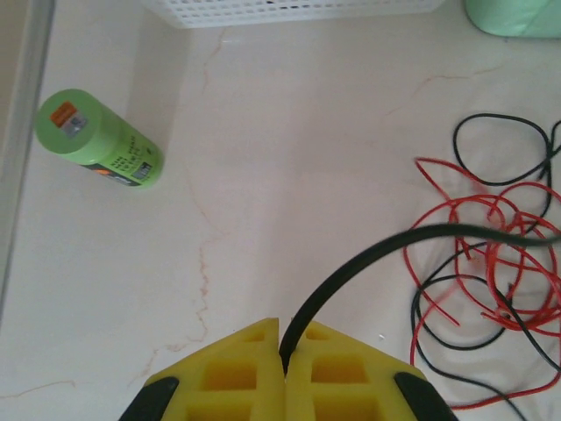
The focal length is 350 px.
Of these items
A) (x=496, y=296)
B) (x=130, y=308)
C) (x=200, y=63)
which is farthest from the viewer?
(x=200, y=63)

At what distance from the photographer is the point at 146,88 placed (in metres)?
0.36

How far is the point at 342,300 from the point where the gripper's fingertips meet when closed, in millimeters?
226

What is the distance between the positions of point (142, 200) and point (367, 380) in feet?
1.04

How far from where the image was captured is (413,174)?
320 mm

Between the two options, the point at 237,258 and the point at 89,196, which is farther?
the point at 89,196

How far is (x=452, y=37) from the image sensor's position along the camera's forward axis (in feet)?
1.10

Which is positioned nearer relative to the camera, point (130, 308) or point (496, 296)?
point (496, 296)

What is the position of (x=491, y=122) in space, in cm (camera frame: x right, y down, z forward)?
(19.7, -8.2, 32.1)

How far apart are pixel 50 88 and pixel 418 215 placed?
0.40 m

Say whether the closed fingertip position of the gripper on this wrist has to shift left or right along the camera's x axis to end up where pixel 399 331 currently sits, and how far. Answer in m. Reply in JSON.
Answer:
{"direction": "right", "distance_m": 0.102}

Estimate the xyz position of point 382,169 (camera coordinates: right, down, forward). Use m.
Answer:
(0.095, -0.038, 0.323)

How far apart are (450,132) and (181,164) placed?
0.26 metres

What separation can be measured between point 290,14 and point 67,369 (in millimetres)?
398

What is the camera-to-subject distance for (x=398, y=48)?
0.34 m

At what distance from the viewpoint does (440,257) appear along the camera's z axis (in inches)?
12.06

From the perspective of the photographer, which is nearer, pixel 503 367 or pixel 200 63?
pixel 503 367

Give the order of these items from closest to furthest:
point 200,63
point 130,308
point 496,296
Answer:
point 496,296, point 130,308, point 200,63

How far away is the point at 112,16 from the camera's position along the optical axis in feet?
1.22

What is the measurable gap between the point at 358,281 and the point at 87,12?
0.41m

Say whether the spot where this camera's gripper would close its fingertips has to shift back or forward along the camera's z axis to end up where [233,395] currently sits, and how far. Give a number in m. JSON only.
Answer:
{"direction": "back", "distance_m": 0.034}

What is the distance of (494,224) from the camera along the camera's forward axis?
12.03 inches

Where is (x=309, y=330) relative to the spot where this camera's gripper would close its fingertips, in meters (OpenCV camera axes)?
(0.005, -0.006, -0.010)

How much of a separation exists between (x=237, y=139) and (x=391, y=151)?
149mm

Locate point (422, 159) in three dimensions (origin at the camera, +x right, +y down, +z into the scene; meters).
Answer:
(0.133, -0.047, 0.321)

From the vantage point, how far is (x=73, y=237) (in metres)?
0.34

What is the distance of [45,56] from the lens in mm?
378
